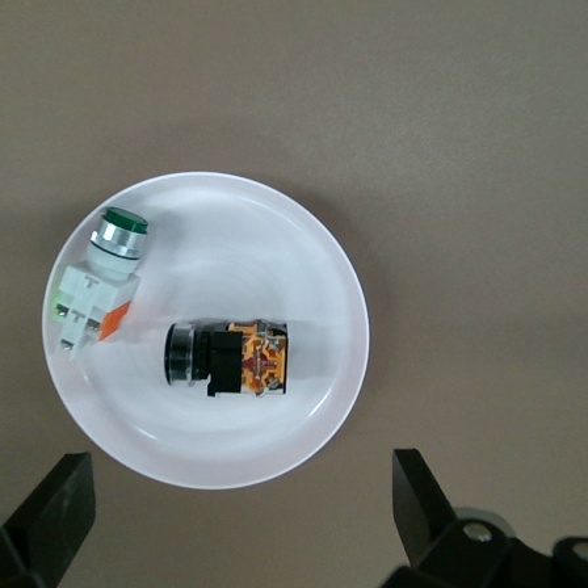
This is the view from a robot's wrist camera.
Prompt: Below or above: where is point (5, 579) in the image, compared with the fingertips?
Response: below

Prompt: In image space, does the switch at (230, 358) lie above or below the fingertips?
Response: above

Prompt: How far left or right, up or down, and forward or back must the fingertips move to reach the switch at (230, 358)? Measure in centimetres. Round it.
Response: left: 1, up: 0, forward: 11

